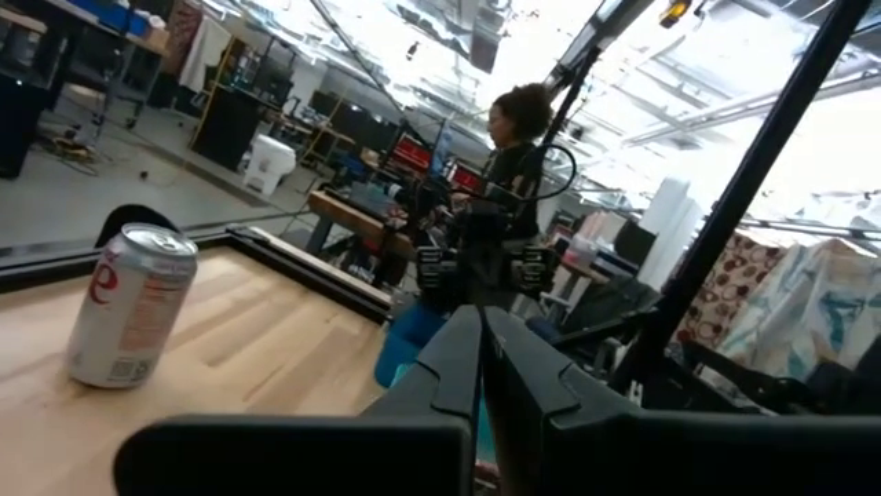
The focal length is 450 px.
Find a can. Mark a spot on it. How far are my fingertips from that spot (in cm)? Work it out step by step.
Where the fingertips would meet: pixel (484, 329), depth ≈ 11.0 cm
Can: pixel (145, 269), depth ≈ 33.0 cm
Ahead = object depth - fingertip depth = 33.0 - 11.0 = 22.0 cm
Right of the fingertips ≈ -23.3 cm
Down from the fingertips ≈ -0.6 cm
Straight-line distance = √(ahead² + right² + down²) = √(22.0² + (-23.3)² + (-0.6)²) = 32.1 cm
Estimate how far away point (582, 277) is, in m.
4.066
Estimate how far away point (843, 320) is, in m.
2.285
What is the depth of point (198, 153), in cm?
524.5
